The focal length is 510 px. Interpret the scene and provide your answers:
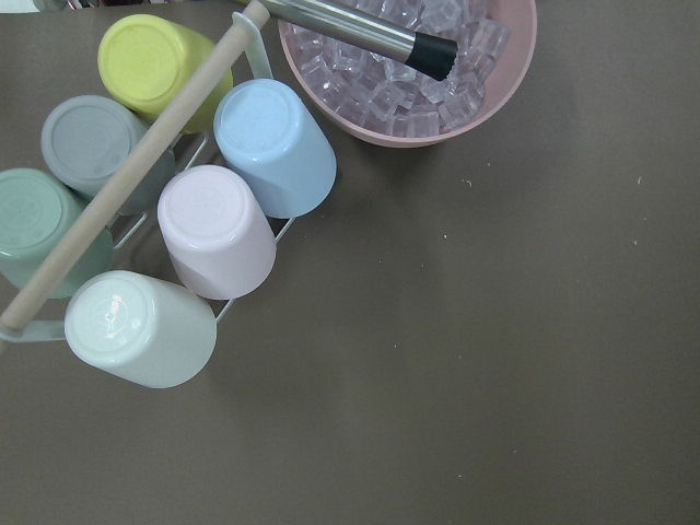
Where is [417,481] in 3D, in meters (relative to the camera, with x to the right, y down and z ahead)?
(0.059, 0.191, 0.450)

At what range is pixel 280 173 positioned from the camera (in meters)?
0.32

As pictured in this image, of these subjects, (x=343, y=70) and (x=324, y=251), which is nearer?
(x=343, y=70)

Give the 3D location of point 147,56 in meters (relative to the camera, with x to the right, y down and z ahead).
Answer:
(-0.122, -0.125, 0.304)

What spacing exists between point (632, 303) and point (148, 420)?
0.45m

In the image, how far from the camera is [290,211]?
0.37 m

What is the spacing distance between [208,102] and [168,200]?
8.3cm

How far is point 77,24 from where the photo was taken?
0.47 m

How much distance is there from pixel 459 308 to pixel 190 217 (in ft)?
0.87

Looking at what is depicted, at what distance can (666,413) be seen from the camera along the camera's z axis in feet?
1.53

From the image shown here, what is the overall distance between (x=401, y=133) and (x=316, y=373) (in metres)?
0.22

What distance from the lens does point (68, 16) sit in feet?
1.54

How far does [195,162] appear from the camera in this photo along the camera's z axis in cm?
45.9

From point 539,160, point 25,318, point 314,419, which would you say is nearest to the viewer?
point 25,318

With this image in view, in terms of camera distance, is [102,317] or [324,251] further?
[324,251]

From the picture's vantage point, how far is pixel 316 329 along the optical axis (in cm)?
45.6

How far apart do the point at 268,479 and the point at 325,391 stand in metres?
0.09

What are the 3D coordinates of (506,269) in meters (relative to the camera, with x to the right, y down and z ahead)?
(0.145, 0.004, 0.471)

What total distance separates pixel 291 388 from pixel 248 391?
0.123 ft

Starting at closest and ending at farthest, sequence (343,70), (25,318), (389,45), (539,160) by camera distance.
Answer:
(25,318)
(389,45)
(343,70)
(539,160)

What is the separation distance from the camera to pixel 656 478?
0.46 m

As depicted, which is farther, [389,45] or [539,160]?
[539,160]

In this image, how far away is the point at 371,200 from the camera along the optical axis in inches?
18.48
